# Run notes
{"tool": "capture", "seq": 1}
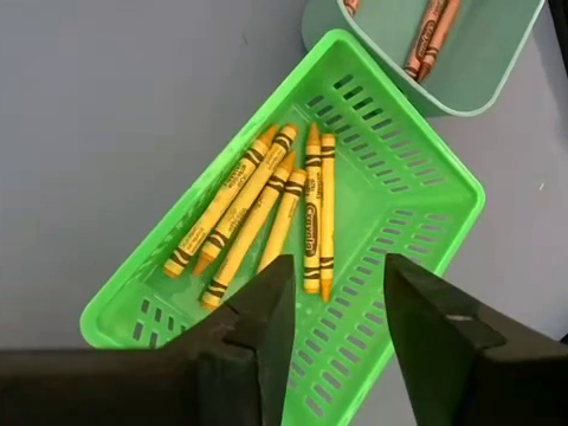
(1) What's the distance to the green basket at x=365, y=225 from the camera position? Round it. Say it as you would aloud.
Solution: twenty-two centimetres
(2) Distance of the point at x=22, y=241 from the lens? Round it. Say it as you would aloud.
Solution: seventeen centimetres
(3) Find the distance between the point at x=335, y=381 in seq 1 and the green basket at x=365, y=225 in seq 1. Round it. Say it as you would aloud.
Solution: nine centimetres
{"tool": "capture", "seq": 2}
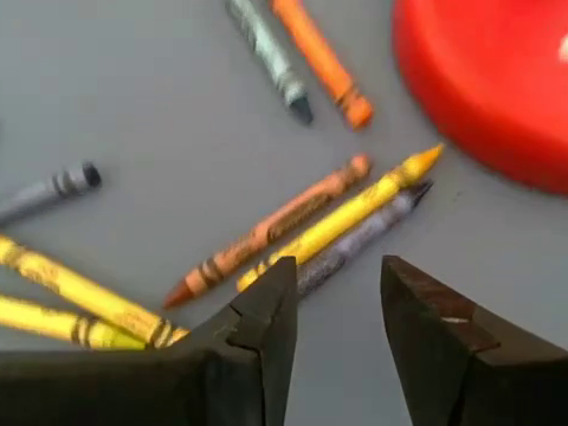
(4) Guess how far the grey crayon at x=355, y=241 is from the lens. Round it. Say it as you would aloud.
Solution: fourteen centimetres
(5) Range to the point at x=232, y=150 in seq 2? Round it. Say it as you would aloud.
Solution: fifteen centimetres
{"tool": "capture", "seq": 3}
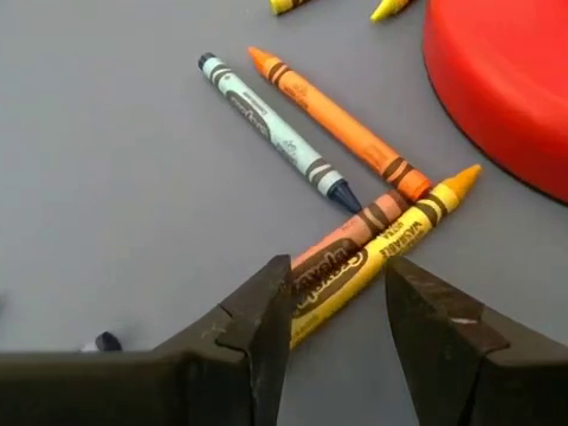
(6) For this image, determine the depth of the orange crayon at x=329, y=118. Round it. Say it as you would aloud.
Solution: thirteen centimetres
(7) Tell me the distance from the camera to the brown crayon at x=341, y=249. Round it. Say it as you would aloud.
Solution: eleven centimetres
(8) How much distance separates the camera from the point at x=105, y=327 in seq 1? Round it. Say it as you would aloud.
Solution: thirteen centimetres
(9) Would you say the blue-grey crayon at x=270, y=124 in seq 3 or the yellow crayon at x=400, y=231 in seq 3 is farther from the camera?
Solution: the blue-grey crayon
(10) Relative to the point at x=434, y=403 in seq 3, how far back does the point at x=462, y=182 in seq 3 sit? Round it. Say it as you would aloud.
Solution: three centimetres
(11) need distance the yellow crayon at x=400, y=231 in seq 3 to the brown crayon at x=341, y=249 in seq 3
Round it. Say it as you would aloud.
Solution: two centimetres
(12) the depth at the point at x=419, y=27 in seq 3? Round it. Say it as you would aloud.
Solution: fourteen centimetres
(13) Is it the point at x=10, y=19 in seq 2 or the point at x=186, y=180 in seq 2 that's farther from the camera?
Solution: the point at x=10, y=19 in seq 2
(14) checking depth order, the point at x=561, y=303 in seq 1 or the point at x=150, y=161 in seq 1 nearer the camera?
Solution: the point at x=150, y=161 in seq 1
